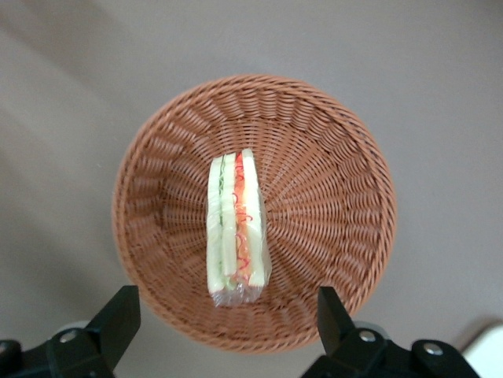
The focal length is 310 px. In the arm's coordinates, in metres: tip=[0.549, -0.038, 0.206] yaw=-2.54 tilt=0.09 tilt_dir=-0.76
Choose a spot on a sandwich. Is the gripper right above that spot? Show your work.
Sandwich: pixel (233, 229)
Spot straight below the gripper: (240, 245)
Error right in the image ≈ -0.006 m
Error up in the image ≈ 0.012 m
Image right, in the arm's axes = (cos(yaw), sin(yaw)) = (cos(-2.54), sin(-2.54)) = (-0.824, -0.566)
Image up, in the arm's axes = (-sin(yaw), cos(yaw)) = (0.566, -0.824)
Move = error right · image right + error up · image up = -0.006 · (-0.824, -0.566) + 0.012 · (0.566, -0.824) = (0.012, -0.006) m
New position = tip + move = (0.549, -0.038) + (0.012, -0.006) = (0.561, -0.044) m
Distance to move = √(0.012² + (-0.006)²) = 0.013 m
Lined up (within 0.02 m)? 0.013 < 0.02, so yes
